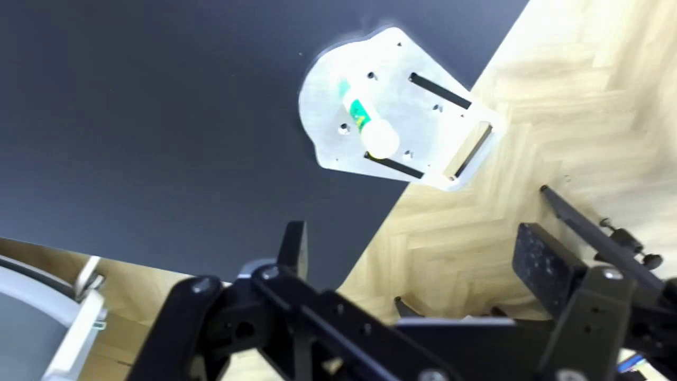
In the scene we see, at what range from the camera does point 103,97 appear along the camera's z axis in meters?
0.433

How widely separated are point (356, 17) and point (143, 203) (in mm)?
358

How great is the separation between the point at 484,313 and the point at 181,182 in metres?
1.947

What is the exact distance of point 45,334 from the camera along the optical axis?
2.923ft

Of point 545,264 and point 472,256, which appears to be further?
point 472,256

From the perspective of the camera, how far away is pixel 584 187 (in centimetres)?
171.2

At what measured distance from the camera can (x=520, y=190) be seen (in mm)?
1652

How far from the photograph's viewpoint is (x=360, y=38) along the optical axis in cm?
44.8

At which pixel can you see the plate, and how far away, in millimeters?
(404,100), 483 millimeters

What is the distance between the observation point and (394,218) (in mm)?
1587

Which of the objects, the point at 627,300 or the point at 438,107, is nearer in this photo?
the point at 627,300

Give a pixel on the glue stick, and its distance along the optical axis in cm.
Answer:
(360, 113), 41.8 cm

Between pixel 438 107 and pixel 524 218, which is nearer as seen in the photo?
pixel 438 107

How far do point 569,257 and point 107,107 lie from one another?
1.558 ft

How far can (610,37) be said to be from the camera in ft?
4.399

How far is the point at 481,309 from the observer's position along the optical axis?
80.26 inches

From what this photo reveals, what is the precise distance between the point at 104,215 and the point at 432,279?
1570 mm

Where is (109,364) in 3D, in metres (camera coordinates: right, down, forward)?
(-0.823, 0.615, 1.383)

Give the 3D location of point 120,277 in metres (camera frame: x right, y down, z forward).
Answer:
(-0.834, 0.323, 1.472)
